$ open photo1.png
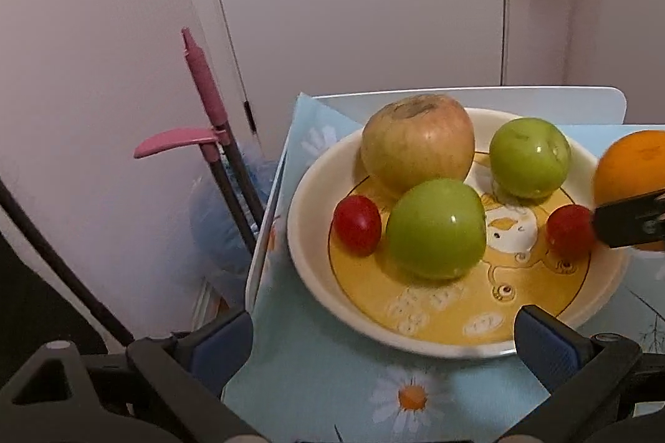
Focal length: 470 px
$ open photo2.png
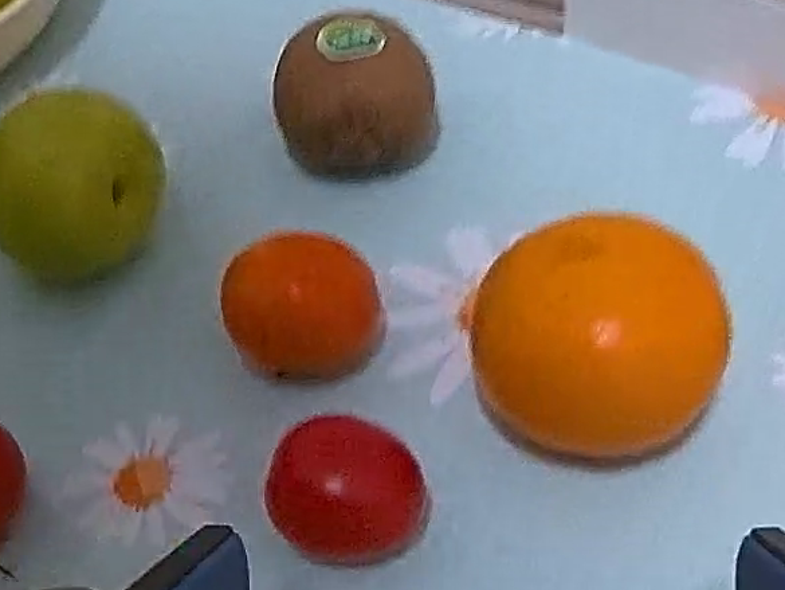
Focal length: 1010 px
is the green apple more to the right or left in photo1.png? right
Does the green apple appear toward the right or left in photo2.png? left
